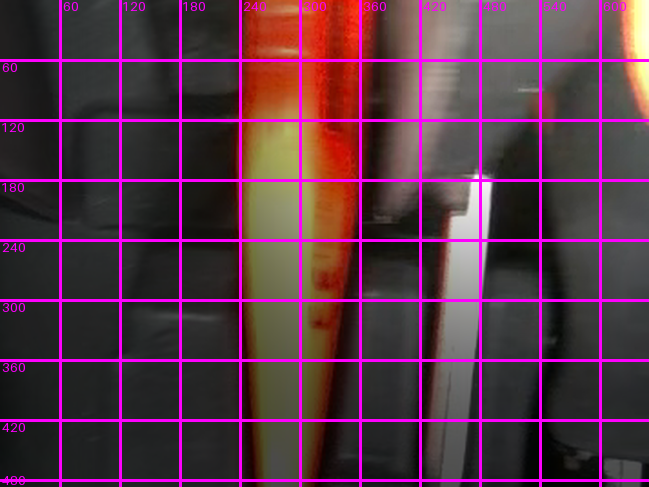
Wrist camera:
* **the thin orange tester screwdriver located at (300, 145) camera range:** 0.086 meters
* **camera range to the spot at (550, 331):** 0.092 meters
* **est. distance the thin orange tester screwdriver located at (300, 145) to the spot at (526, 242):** 0.033 meters
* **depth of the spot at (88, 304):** 0.112 meters
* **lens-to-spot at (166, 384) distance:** 0.094 meters
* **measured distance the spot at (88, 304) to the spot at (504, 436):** 0.065 meters
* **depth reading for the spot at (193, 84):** 0.102 meters
